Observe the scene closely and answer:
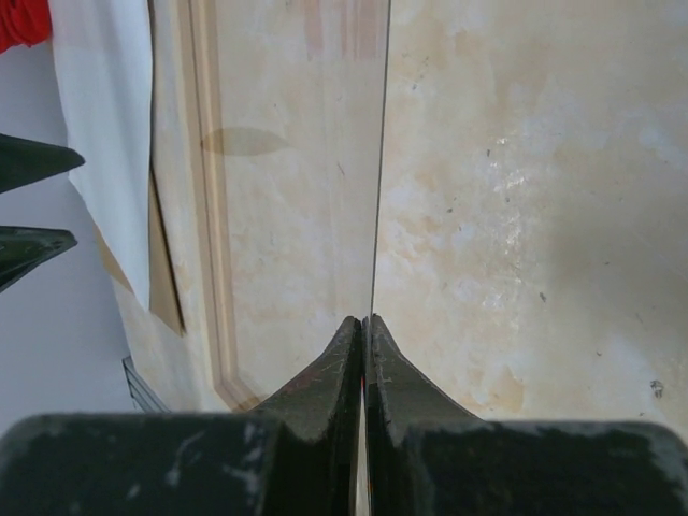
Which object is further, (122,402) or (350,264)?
(122,402)

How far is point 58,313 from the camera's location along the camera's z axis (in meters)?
0.745

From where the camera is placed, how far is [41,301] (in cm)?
72.8

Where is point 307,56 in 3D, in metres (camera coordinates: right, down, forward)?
(-0.017, -0.097, 0.226)

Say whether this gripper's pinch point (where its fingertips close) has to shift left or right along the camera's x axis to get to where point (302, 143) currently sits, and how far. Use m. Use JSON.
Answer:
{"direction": "left", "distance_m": 0.028}

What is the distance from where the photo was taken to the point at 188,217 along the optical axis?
0.403 metres

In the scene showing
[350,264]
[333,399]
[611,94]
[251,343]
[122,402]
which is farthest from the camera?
[122,402]

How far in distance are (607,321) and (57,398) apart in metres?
0.852

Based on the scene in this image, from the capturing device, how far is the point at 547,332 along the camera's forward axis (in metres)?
0.161

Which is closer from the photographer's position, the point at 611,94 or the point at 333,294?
the point at 611,94

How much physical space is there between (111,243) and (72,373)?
276mm

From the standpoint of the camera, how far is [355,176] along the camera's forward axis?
0.725ft

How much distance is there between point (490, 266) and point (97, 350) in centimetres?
78.7

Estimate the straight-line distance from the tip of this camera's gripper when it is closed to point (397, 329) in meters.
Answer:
0.080

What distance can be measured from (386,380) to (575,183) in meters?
0.093

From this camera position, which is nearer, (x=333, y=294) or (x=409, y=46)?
(x=409, y=46)

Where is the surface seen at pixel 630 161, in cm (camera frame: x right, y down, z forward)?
(8.1, -2.7, 12.6)

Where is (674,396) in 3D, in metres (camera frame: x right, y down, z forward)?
(0.100, 0.042, 0.132)

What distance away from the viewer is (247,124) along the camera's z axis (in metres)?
0.287

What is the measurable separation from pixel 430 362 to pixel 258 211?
0.153 metres

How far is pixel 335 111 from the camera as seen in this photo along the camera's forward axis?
22.0 cm

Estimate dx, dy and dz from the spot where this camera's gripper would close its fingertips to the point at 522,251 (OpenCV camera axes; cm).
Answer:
(5.7, -2.4, 1.2)

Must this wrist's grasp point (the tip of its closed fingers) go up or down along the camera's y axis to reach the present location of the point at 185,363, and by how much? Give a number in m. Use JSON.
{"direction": "down", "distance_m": 0.097}

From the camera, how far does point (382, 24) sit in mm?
185

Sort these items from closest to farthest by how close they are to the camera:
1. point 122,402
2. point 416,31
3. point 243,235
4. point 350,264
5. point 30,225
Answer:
point 416,31 < point 350,264 < point 243,235 < point 30,225 < point 122,402

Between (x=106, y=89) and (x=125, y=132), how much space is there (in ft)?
0.171

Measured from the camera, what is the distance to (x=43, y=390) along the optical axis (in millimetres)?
754
